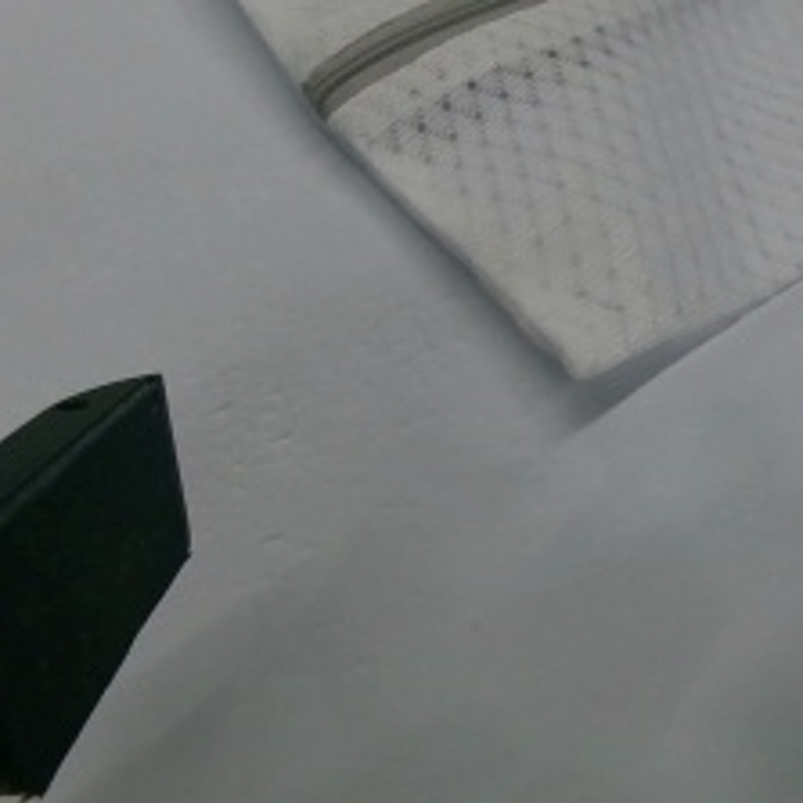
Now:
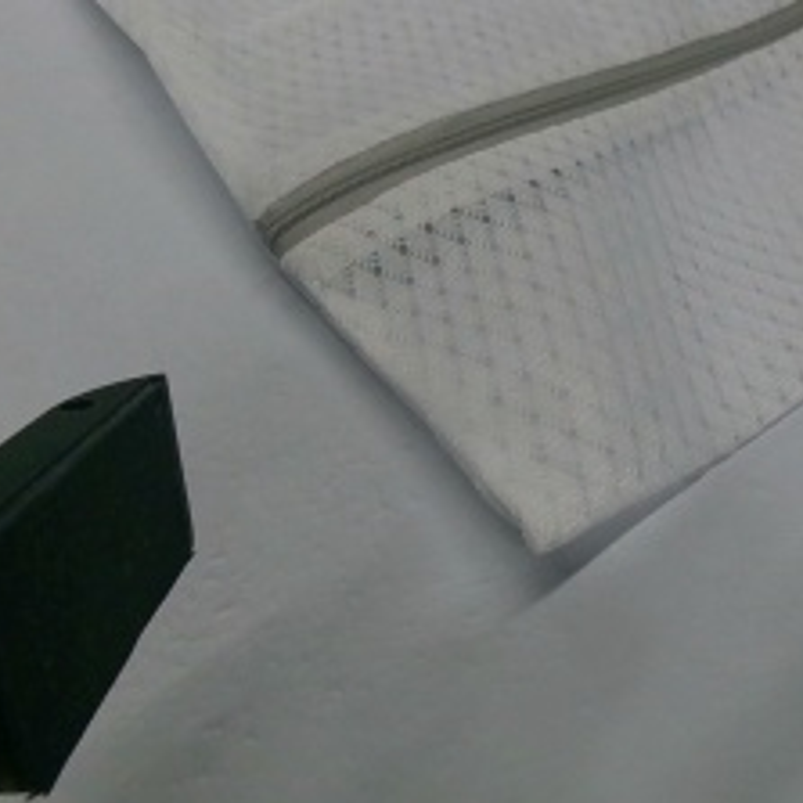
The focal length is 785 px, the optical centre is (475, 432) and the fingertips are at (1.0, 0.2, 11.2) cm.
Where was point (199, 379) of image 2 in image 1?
[253, 237]
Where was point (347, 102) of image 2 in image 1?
out of view
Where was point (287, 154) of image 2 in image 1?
[331, 17]
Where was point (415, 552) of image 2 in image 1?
[461, 386]
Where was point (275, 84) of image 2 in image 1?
out of view
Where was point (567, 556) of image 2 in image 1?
[607, 387]
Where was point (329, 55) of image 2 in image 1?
out of view
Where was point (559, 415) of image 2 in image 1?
[599, 255]
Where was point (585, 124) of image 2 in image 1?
out of view
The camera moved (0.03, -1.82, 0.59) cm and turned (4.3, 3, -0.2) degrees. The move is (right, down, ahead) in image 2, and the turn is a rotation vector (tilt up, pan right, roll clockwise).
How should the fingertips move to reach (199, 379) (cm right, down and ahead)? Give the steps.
Same point in image 1: (253, 237)
Lens distortion: small
With the camera's turn undone = (253, 237) rotated by (-4.3, -3, 0.2) degrees = (212, 295)
Shift in y = 295 - 379 = -84 px
Pixels from centre = 295 - 432 = -137 px
Depth = (focal length × move down - pixels from centre × move ahead) / shift = (785 × (-1.82) - (-137) × 0.59) / (-84) = (-1428.7 - (-80.83)) / (-84) = -1347.87 / (-84) = 16.0 cm
Right of the camera = (x - centre x) × depth / focal length = (199 - 475) × 16.0 / 785 = -5.6 cm
Down from the camera = (y - centre y) × depth / focal length = (379 - 432) × 16.0 / 785 = -1.1 cm
From the fingertips = (right, down, depth) - fingertips = (-5.6, -1.1, 16.0) - (1.0, 0.2, 11.2) = (-6.6, -1.3, 4.8) cm
Would closing now pinch that exact spot? no
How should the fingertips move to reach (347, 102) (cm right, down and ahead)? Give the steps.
Same point in image 1: out of view, so can't triangulate
Depth by eye ≈ 18.1 cm
Right of the camera = (x - centre x) × depth / focal length = (347 - 475) × 18.1 / 785 = -3.0 cm
Down from the camera = (y - centre y) × depth / focal length = (102 - 432) × 18.1 / 785 = -7.6 cm
From the fingertips = (right, down, depth) - fingertips = (-3.0, -7.6, 18.1) - (1.0, 0.2, 11.2) = (-4.0, -7.8, 6.9) cm
Would closing now pinch that exact spot? no
